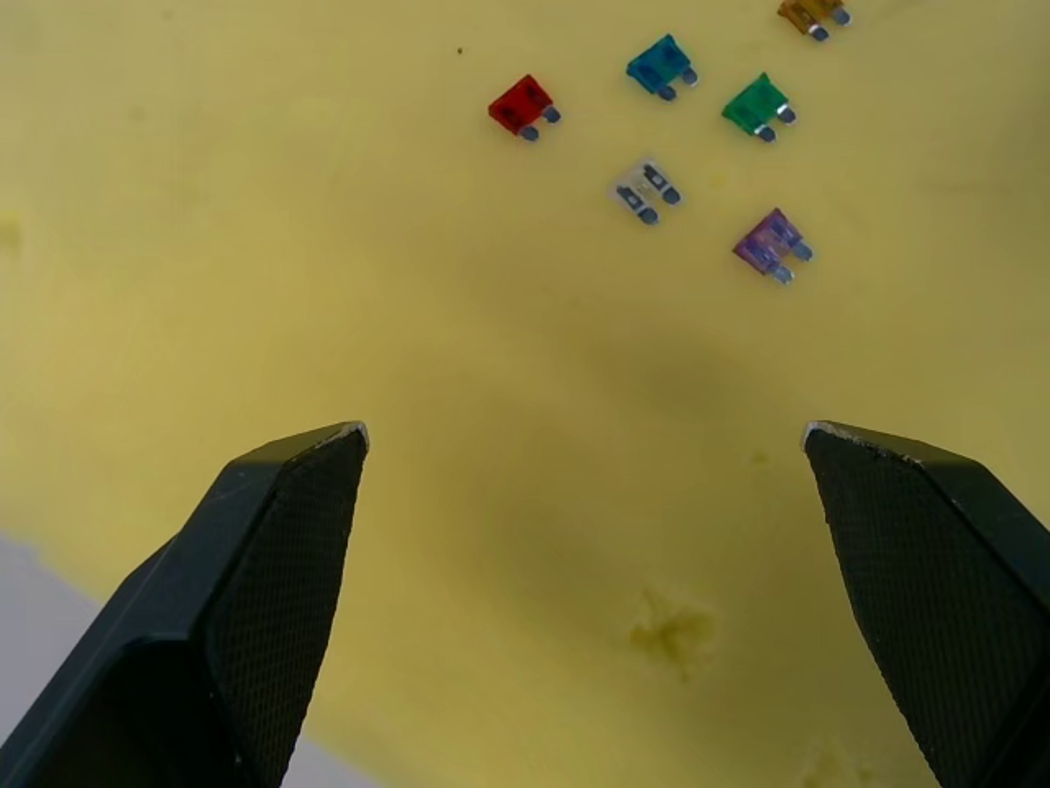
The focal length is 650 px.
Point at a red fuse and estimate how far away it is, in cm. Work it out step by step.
Position in the image: (522, 107)
Opposite edges: (505, 128), (547, 92)
Size in pixels = √((547 - 505)² + (128 - 92)²) = 55 px
Actual size ≈ 1.9 cm
Depth = focal length · actual size / size in pixels = 650 · 1.9 / 55 = 22.5 cm
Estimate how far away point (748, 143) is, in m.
0.205
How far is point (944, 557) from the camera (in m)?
0.070
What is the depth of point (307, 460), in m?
0.080
